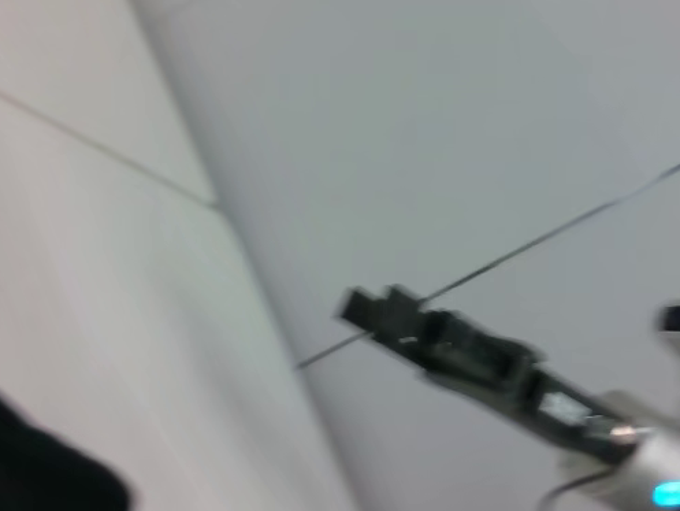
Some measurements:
Input: Estimate the distance between the camera and the spot at (x=315, y=0). Use inches. Just the number.
Output: 29.1
Input: Can you estimate how far the spot at (x=293, y=234) is from the spot at (x=420, y=13) (inches)? Just the number.
Output: 8.7
Input: Along the viewing direction, how far away is the spot at (x=293, y=234) (inches)? Just the number.
Output: 28.4
